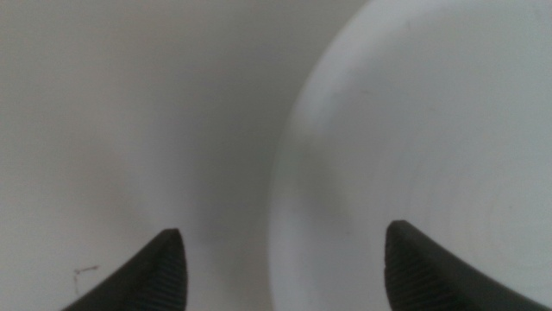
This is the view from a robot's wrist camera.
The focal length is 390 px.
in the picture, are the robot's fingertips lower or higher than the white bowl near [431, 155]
Lower.
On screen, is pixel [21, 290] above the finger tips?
No.
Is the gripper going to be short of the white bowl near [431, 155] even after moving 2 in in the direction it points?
No.
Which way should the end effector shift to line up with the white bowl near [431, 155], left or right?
Right.
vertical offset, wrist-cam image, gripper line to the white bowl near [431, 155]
0.8 in up.
